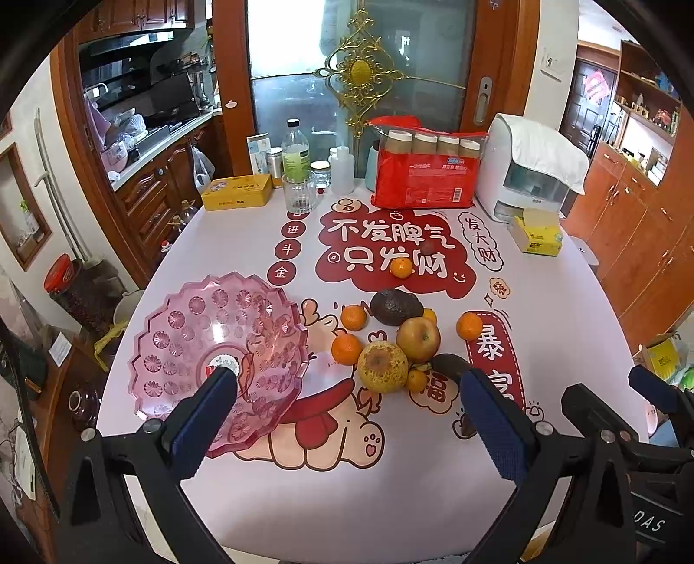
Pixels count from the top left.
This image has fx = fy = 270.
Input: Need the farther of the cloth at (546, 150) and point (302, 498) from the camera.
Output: cloth at (546, 150)
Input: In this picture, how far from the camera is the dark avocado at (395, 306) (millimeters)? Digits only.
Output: 401
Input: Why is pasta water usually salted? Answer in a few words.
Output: To season the pasta
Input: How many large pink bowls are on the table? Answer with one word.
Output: One
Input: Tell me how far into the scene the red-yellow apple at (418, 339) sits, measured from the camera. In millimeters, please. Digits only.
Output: 361
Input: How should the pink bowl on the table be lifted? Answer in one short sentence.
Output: Grip it gently by opposite sides of the rim and keep it level.
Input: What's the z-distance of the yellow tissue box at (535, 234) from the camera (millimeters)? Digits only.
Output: 540
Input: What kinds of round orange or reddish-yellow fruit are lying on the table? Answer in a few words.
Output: Small orange citrus fruits and an apple
